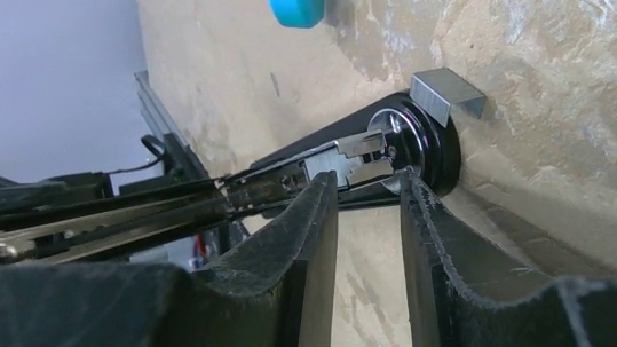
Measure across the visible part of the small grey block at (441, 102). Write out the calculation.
Actual size ≈ 1.4 cm
Edge pixels: (431, 116), (460, 77)
Size in pixels = √((460 − 431)² + (116 − 77)²) = 49 px
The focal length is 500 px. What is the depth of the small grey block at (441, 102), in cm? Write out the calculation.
Depth = focal length × actual size / size in pixels = 500 × 1.4 / 49 = 14.3 cm
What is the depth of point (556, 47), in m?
0.11
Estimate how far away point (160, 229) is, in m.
0.17
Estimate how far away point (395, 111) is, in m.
0.15
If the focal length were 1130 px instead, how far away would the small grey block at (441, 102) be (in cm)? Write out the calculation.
Depth = focal length × actual size / size in pixels = 1130 × 1.4 / 49 = 32.3 cm
